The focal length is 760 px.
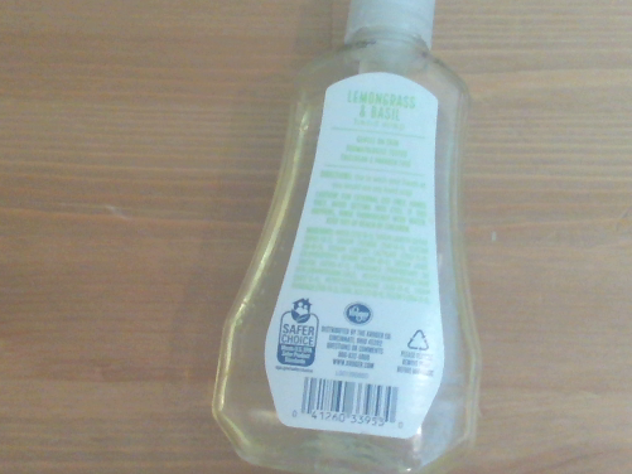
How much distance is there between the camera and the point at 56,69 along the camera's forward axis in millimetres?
258

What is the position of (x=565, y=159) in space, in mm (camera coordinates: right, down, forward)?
(82, -25, 251)

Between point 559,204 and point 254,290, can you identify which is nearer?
point 254,290

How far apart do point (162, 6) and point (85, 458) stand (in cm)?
15.0

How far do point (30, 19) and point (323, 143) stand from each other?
11.8 centimetres

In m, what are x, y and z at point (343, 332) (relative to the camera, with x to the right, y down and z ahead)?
(0.007, 0.025, 0.196)

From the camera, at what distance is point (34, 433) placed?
0.24 meters

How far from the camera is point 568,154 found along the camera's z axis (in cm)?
25.1

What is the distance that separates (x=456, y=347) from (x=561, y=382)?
0.184 feet

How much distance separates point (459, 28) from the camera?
0.26 meters

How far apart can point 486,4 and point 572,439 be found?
0.15 metres

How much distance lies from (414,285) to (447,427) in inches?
1.48

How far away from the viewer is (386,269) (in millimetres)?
202

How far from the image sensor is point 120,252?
0.811 feet

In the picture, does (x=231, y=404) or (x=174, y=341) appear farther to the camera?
(x=174, y=341)

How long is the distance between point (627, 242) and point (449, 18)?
0.10m

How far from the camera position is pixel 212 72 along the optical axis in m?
0.26

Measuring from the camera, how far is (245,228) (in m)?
0.25

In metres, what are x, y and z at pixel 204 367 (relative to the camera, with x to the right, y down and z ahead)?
(-0.035, 0.041, 0.240)

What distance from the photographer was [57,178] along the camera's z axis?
25.2 centimetres
